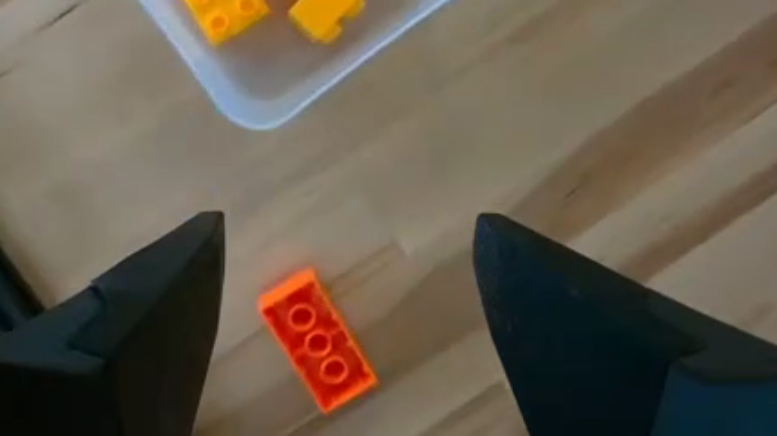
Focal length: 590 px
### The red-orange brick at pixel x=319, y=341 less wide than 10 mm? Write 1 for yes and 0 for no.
0

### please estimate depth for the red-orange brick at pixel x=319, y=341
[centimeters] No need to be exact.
30

